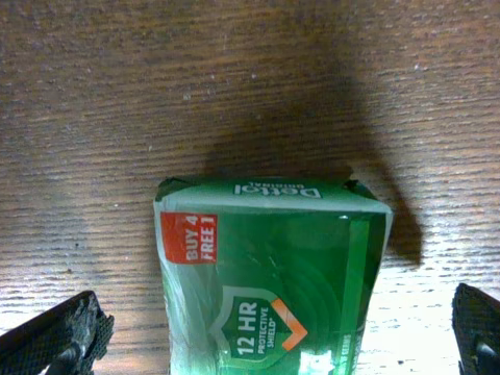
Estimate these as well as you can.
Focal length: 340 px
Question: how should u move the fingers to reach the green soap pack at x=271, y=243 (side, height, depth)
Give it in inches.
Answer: 0.1 inches right / 1.1 inches up / 0.3 inches back

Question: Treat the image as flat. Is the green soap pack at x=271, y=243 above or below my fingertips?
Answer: above

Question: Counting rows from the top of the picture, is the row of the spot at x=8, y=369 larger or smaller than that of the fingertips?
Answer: larger

